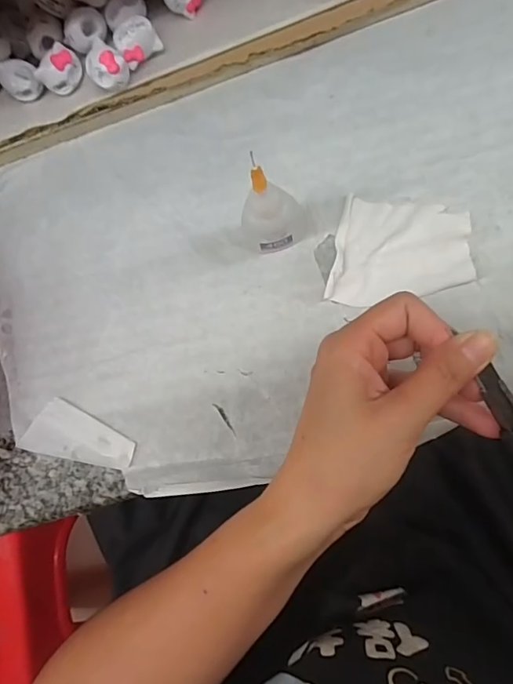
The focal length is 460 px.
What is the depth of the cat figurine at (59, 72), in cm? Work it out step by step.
Edge pixels: (41, 58), (79, 84)
True size: about 2.8 cm
Size in pixels = sqrt((79 - 41)^2 + (84 - 58)^2) = 46 px
Distance from the camera = focal length * true size / size in pixels = 460 * 2.8 / 46 = 28.0 cm
